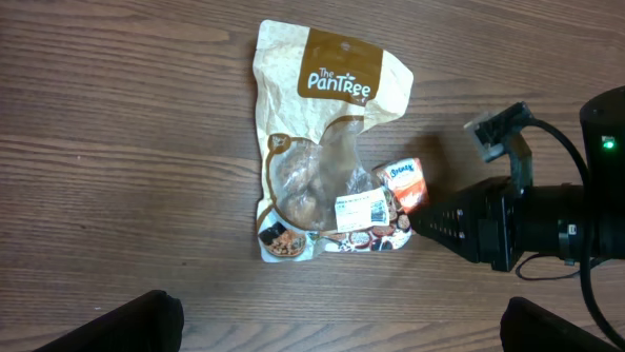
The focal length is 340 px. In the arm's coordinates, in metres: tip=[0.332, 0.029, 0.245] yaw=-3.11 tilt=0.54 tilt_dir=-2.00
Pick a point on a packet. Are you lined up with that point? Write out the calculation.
Packet: pixel (333, 82)
Where the gripper would land: (273, 232)
Error right in the picture ≈ 0.045 m
Error up in the picture ≈ 0.130 m
Picture right, in the arm's axes = (cos(yaw), sin(yaw)) = (cos(-3.11), sin(-3.11)) = (-1.000, -0.032)
Picture up, in the arm's axes = (-sin(yaw), cos(yaw)) = (0.032, -1.000)
Move = error right * picture right + error up * picture up = 0.045 * (-1.000, -0.032) + 0.130 * (0.032, -1.000) = (-0.041, -0.131) m
New position = tip + move = (0.332, 0.029) + (-0.041, -0.131) = (0.291, -0.102) m
Distance to move = sqrt((-0.041)^2 + (-0.131)^2) = 0.137 m
Lined up (within 0.02 m)? 0.137 >= 0.02, so no
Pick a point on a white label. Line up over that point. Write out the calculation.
White label: pixel (361, 209)
Where the gripper would land: (273, 232)
Error right in the picture ≈ 0.075 m
Error up in the picture ≈ 0.022 m
Picture right, in the arm's axes = (cos(yaw), sin(yaw)) = (cos(-3.11), sin(-3.11)) = (-1.000, -0.032)
Picture up, in the arm's axes = (-sin(yaw), cos(yaw)) = (0.032, -1.000)
Move = error right * picture right + error up * picture up = 0.075 * (-1.000, -0.032) + 0.022 * (0.032, -1.000) = (-0.074, -0.024) m
New position = tip + move = (0.332, 0.029) + (-0.074, -0.024) = (0.258, 0.005) m
Distance to move = sqrt((-0.074)^2 + (-0.024)^2) = 0.078 m
Lined up already (within 0.02 m)? 0.078 >= 0.02, so no
